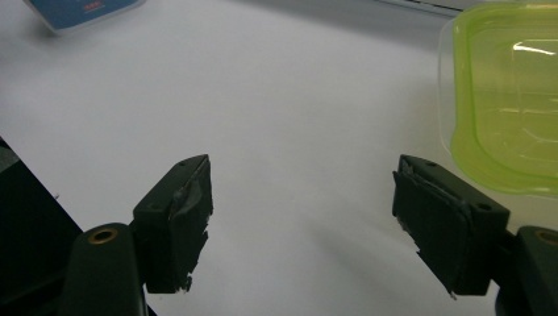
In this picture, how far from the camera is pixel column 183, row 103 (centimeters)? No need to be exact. 23
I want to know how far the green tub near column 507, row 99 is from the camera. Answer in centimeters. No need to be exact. 17
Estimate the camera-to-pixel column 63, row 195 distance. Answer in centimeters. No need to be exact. 20
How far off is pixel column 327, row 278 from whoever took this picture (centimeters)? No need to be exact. 14
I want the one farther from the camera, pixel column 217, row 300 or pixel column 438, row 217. pixel column 217, row 300
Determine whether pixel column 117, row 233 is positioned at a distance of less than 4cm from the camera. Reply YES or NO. NO
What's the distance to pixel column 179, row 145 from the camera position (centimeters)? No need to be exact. 20
